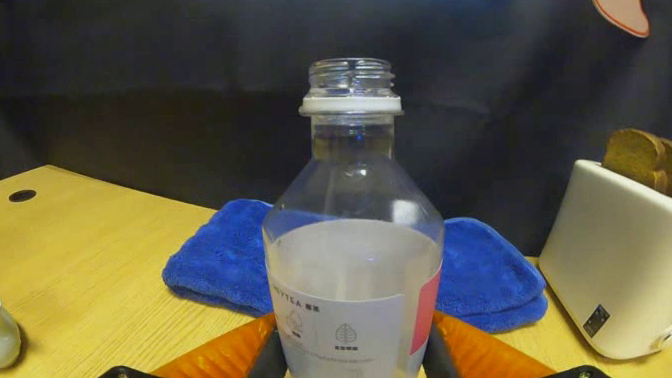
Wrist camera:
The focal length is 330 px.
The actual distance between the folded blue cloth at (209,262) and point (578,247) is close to 0.358 m.
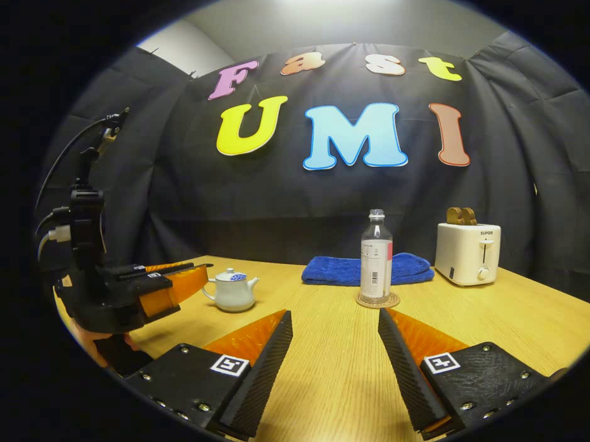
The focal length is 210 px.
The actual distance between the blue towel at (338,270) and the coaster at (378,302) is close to 0.185 m.
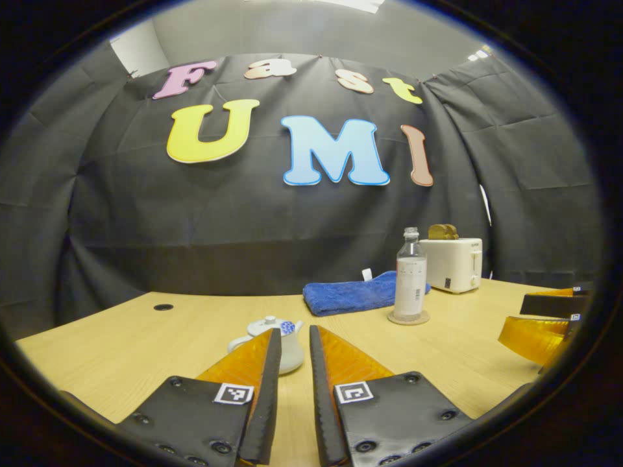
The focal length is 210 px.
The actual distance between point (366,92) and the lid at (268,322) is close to 1.091 m.
